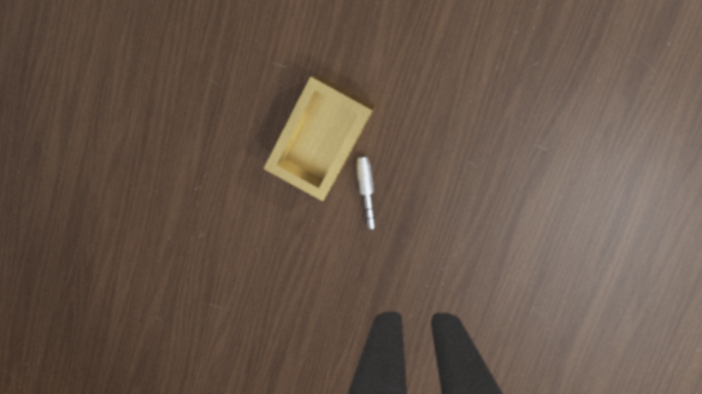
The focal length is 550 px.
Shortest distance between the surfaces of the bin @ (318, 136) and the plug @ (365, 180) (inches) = 0.3
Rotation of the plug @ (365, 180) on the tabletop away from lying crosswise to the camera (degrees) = 82
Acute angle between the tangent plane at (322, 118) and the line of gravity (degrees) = 90
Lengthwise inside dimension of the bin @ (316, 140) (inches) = 2.5
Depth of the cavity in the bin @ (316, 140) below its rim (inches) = 1.0
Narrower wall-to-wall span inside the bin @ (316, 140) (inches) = 1.4
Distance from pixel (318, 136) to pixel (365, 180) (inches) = 2.0
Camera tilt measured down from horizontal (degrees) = 73
